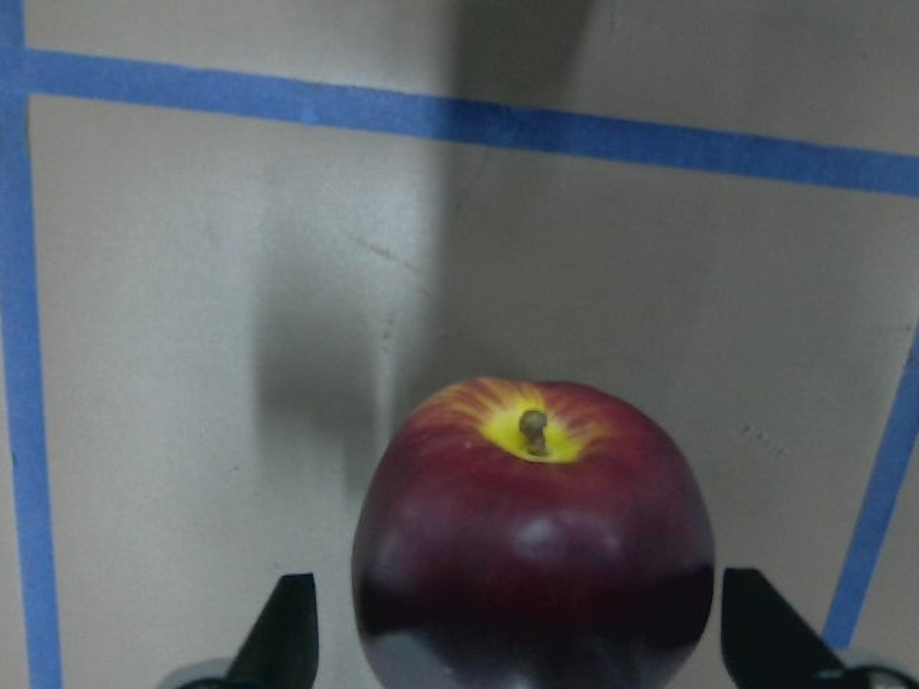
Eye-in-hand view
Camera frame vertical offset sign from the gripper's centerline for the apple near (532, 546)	up
